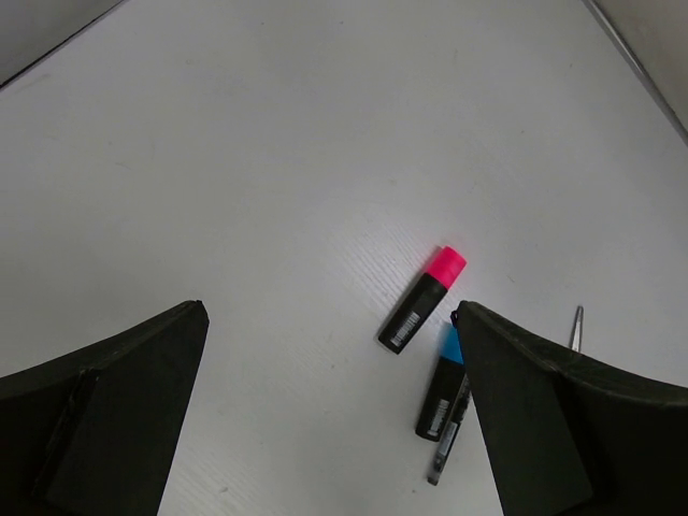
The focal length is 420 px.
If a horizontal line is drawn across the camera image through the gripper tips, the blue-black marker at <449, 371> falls below it.
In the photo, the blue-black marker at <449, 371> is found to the right of the gripper.
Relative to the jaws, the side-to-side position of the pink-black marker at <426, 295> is 7.5 cm to the right.
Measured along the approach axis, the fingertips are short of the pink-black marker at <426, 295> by 12.7 cm.
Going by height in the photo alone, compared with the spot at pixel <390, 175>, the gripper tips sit lower.
